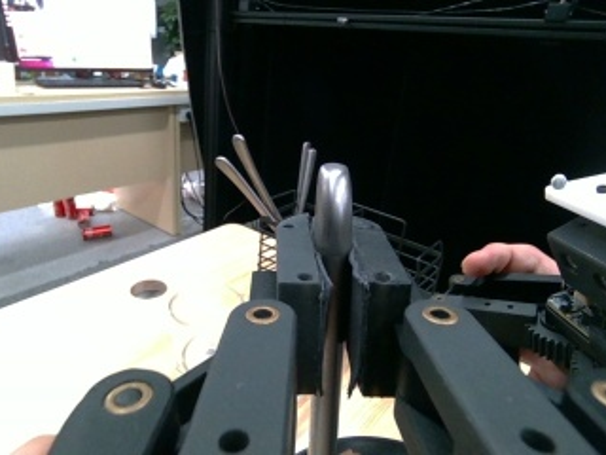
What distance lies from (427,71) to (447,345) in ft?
4.027

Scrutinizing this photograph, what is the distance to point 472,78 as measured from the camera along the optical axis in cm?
109.0

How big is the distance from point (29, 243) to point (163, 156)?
772 mm

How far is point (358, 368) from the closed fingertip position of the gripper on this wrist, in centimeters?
3.7

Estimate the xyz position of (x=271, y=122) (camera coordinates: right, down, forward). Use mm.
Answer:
(-123, -408, 1593)

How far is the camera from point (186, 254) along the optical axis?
2.148 feet

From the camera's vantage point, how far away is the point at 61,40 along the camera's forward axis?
180.0cm

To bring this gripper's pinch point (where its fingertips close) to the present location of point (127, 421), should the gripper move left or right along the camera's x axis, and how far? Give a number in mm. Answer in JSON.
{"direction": "left", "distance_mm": 28}

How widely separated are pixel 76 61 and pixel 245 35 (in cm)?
91.9

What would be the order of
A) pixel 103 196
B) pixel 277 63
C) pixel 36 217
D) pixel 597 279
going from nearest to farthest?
pixel 597 279 → pixel 277 63 → pixel 36 217 → pixel 103 196

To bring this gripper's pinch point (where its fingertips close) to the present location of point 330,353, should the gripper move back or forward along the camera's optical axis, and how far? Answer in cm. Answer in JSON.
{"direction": "back", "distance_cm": 2.0}

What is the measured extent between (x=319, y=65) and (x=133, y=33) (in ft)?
3.662

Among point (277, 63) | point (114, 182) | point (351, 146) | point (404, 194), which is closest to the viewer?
point (404, 194)

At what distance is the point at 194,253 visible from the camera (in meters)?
0.666

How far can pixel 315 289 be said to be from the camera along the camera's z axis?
78mm

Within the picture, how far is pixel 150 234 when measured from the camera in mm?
2178

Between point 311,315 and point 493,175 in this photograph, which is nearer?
point 311,315

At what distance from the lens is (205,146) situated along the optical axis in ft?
5.488

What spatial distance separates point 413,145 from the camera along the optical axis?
1.240 metres

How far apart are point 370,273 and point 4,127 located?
1.719 metres

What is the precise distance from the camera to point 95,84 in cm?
186.2

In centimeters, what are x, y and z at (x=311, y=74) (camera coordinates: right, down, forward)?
(2.8, -52.5, 141.6)

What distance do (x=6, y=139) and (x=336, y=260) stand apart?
5.627 ft

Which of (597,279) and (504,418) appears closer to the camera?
(504,418)

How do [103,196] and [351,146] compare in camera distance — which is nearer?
[351,146]

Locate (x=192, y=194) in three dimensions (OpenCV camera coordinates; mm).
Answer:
(-665, -198, 2442)

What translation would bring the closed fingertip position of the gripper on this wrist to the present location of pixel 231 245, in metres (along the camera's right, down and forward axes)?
(-0.128, 0.023, 0.588)
